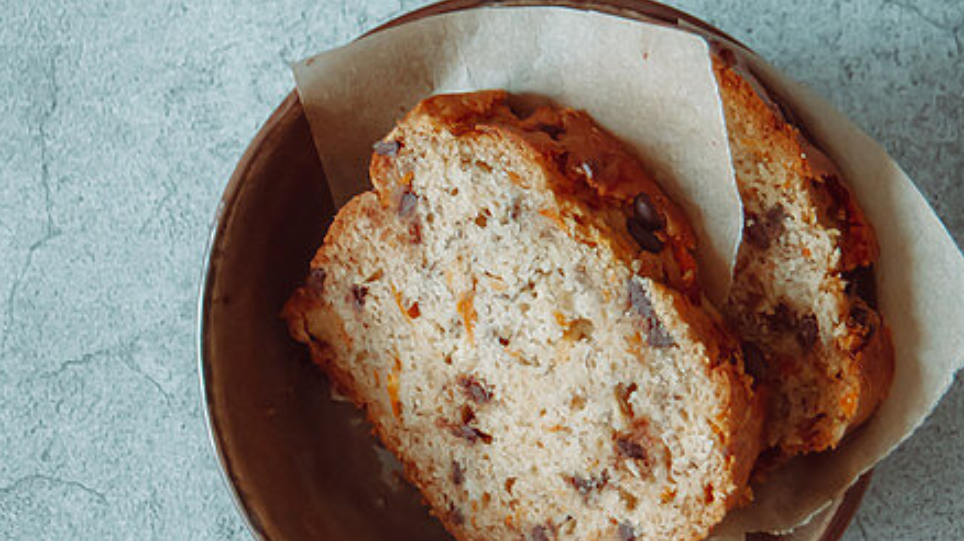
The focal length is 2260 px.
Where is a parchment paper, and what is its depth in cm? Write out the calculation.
Location: (696, 172)
Edge pixels: (406, 23), (945, 385)
Size in the image = √((945 − 406)² + (385 − 23)²) = 649 px
Physical size ≈ 14.1 cm
Depth = focal length × physical size ÷ size in the image = 2260 × 14.1 ÷ 649 = 49.1 cm
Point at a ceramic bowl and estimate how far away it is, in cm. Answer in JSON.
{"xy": [370, 500], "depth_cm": 52.2}
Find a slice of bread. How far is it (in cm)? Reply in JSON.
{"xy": [533, 341], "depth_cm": 48.6}
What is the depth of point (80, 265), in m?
0.56
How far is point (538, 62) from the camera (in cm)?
49.9
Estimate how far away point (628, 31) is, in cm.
48.8
